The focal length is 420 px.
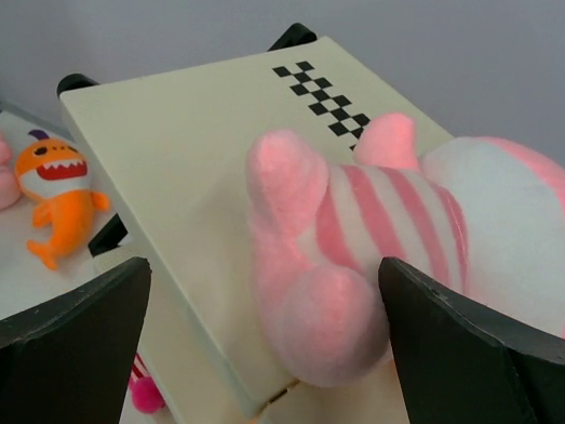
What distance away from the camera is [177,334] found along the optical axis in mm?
391

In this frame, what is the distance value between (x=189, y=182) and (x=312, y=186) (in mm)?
107

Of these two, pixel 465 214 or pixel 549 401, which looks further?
pixel 465 214

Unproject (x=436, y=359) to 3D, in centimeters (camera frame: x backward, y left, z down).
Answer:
(-10.0, -3.6, 3.4)

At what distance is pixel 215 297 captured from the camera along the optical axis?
20.2 centimetres

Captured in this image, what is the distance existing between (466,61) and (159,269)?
44.2 centimetres

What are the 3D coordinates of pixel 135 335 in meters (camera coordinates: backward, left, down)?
(-0.132, 0.046, 0.039)

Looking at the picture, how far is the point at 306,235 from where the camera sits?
0.160 meters

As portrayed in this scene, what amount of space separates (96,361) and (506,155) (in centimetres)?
17.6

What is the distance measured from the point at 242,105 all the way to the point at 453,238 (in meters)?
0.187

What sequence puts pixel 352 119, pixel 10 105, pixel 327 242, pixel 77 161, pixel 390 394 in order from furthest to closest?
pixel 10 105
pixel 77 161
pixel 352 119
pixel 390 394
pixel 327 242

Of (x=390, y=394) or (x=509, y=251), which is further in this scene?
(x=390, y=394)

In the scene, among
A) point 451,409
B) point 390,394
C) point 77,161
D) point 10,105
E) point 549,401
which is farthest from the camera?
point 10,105

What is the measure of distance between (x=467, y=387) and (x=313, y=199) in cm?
8.9

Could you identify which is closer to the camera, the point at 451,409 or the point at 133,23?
the point at 451,409

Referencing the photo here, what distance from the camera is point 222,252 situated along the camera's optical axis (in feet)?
0.717

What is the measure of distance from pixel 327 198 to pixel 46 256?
23.33 inches

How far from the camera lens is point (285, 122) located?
0.303m

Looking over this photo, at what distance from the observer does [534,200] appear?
0.169m

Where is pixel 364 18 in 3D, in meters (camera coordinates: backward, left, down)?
(-0.502, -0.098, -0.230)

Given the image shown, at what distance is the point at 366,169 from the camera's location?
176 millimetres

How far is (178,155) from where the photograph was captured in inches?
10.07

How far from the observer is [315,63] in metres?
0.362
